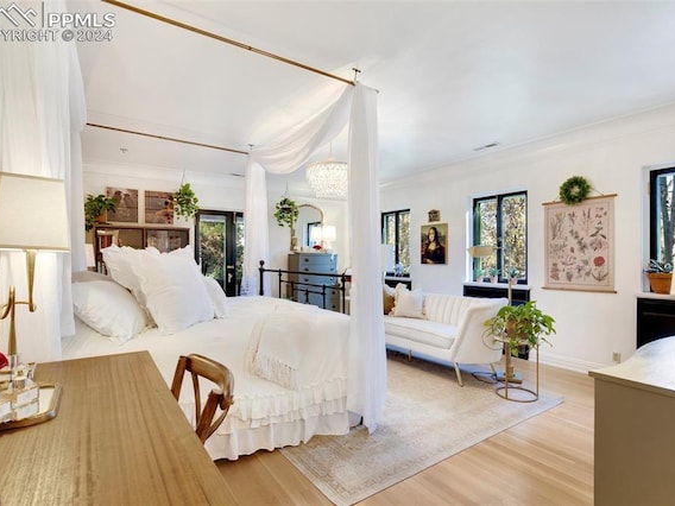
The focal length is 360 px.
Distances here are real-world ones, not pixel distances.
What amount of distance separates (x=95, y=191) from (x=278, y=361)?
4.60m

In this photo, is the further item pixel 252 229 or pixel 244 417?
pixel 252 229

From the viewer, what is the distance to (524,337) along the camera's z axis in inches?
128

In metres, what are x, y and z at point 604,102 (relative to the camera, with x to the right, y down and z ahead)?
(2.47, -1.39, 3.24)

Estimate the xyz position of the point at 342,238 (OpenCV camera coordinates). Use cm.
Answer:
(12, -32, 760)

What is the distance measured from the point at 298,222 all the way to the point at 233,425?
17.3 ft

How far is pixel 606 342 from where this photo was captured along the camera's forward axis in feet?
12.4

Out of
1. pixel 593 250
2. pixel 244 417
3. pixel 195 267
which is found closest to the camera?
pixel 244 417

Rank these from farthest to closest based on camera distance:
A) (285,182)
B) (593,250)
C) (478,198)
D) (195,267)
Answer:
(285,182) → (478,198) → (593,250) → (195,267)

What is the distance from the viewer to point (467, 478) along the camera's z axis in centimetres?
208

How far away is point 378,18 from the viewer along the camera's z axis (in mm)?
2099

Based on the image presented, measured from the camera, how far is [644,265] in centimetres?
359

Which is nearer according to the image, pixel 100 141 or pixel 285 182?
pixel 100 141

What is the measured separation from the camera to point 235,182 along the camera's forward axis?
20.6ft

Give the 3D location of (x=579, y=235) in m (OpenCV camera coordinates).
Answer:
(2.78, -0.20, 4.04)

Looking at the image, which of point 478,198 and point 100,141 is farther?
point 478,198

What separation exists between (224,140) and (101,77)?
5.13ft

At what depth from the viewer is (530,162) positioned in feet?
14.8

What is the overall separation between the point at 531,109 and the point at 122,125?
4172 millimetres

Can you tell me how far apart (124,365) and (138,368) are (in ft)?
0.30

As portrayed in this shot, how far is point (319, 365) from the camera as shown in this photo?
247 cm

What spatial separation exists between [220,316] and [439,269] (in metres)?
3.84

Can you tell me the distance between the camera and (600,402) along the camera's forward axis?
127 cm
